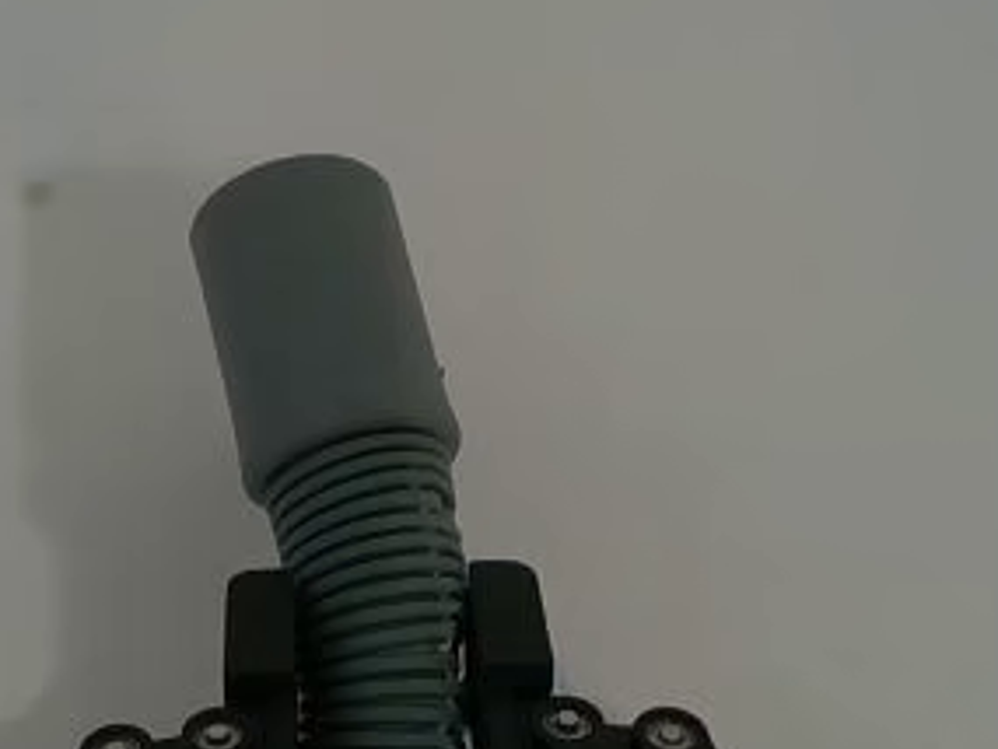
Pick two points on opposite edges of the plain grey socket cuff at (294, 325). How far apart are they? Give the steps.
Physical size ≈ 2.6 cm
Edges: (216, 344), (417, 297)
Size in pixels = √((417 - 216)² + (344 - 297)²) = 206 px
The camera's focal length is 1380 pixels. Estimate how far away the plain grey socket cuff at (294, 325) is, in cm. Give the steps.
Depth = focal length · physical size / size in pixels = 1380 · 2.6 / 206 = 17.4 cm
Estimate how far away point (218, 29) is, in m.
0.226
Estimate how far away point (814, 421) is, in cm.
20.7
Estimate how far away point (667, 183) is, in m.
0.219
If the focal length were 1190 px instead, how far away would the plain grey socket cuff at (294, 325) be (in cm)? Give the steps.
Depth = focal length · physical size / size in pixels = 1190 · 2.6 / 206 = 15.0 cm
